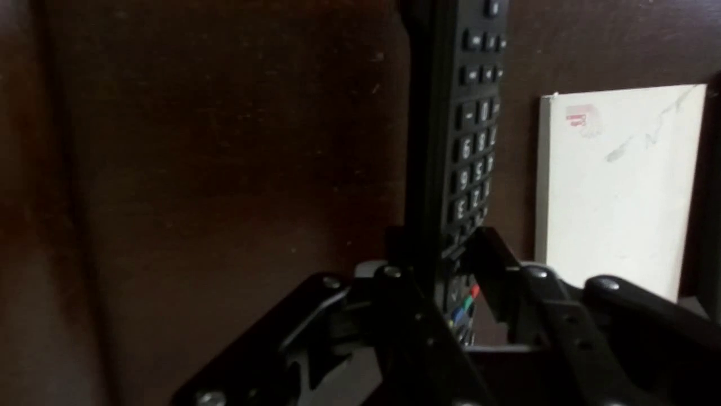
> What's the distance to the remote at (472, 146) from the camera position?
14.9 cm
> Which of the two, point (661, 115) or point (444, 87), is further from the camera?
point (661, 115)
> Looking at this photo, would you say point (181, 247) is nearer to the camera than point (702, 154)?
yes
